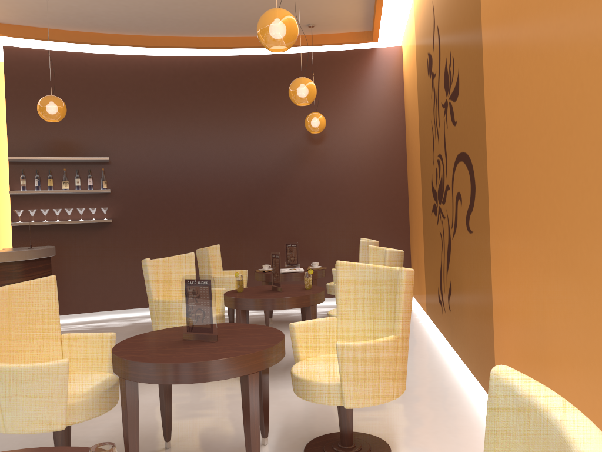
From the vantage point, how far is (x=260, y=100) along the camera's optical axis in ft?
25.8

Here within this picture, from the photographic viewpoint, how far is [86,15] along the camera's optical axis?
6617 millimetres

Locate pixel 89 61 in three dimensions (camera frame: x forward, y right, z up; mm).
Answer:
(7443, -3017, 2346)

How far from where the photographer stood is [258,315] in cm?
722

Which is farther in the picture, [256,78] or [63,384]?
[256,78]

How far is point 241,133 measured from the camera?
25.7 ft

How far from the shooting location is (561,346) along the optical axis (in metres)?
2.12

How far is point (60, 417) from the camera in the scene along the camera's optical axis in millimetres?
2411

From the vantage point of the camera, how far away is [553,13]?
6.73 ft

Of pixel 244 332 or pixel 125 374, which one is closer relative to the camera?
pixel 125 374

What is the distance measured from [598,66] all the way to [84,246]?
7039 millimetres

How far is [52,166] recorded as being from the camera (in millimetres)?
7251

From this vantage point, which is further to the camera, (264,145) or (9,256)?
(264,145)

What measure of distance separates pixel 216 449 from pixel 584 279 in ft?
7.02

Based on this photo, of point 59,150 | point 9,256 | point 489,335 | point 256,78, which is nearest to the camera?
point 489,335

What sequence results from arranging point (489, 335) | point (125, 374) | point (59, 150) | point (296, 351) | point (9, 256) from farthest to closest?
point (59, 150), point (9, 256), point (489, 335), point (296, 351), point (125, 374)

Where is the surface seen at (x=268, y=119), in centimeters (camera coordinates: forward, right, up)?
(785, -49, 160)

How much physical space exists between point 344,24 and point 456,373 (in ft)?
16.8

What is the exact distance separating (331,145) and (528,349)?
222 inches

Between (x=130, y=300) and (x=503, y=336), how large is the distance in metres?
5.91

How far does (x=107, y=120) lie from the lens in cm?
751

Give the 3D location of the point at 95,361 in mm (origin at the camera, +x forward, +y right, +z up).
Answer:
(3003, -1183, -777)

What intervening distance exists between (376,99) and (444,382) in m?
4.89
